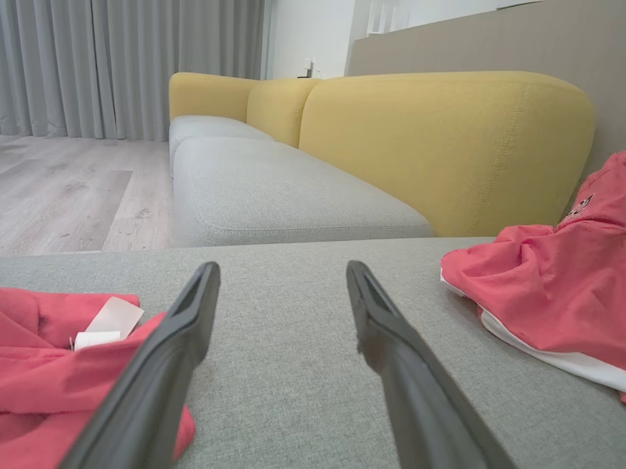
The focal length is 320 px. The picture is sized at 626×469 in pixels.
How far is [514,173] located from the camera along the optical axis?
2.352ft

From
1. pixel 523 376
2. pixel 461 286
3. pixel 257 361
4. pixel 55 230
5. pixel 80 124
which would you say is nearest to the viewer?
pixel 257 361

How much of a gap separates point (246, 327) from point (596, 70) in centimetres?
103.5

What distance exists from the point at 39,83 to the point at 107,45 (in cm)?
72.2

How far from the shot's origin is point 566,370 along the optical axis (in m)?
0.269

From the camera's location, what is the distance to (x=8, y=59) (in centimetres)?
252.0

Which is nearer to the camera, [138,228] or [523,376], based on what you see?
[523,376]

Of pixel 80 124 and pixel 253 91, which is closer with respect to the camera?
pixel 253 91

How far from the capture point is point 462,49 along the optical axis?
1.155 m

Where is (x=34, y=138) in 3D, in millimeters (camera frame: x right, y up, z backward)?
(-2587, 906, -2697)

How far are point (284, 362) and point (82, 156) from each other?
9.259ft

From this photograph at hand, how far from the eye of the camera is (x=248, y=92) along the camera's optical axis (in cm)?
260.0

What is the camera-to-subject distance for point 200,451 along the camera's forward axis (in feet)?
0.524

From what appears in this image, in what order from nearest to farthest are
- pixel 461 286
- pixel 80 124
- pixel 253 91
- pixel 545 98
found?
1. pixel 461 286
2. pixel 545 98
3. pixel 253 91
4. pixel 80 124

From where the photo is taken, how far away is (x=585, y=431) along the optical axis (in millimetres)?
215

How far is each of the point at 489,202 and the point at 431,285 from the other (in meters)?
0.472

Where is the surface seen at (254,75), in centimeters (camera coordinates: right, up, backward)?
(-63.4, 172.2, -345.9)

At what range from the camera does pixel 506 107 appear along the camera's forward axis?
27.49 inches

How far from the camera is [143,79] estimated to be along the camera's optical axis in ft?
9.942

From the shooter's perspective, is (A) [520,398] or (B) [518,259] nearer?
(A) [520,398]

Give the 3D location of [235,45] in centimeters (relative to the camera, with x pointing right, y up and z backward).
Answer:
(-79.7, 195.2, -327.3)

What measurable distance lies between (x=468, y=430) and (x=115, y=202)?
5.777 ft

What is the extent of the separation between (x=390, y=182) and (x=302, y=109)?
0.871 meters
